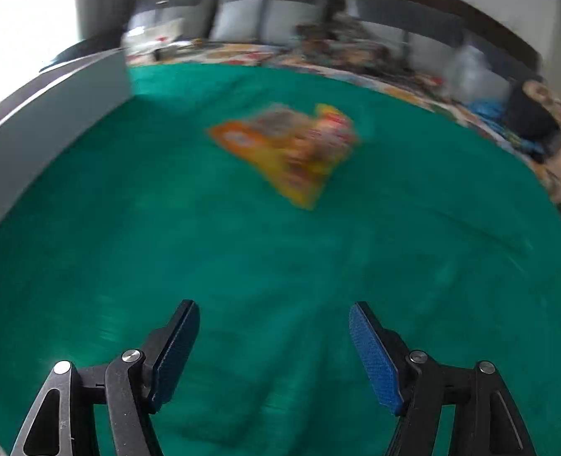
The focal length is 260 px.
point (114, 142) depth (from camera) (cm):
25.7
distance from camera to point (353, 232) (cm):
19.2
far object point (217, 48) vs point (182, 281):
point (217, 48)
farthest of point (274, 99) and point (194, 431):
point (274, 99)
